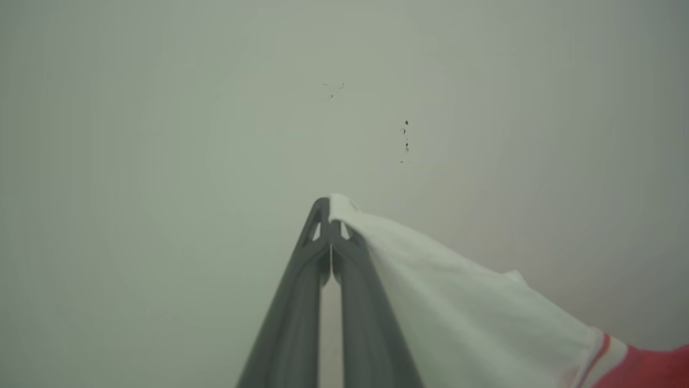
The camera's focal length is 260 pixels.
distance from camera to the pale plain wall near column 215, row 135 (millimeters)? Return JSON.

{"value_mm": 415}

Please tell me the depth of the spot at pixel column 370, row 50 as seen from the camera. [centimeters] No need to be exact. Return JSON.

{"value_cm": 42}

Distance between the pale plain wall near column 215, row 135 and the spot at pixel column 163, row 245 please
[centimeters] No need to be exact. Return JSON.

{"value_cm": 19}

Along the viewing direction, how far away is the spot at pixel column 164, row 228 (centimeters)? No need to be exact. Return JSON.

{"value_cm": 40}

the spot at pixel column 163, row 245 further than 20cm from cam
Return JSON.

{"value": true}

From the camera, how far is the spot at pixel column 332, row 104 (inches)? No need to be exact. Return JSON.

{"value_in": 16}

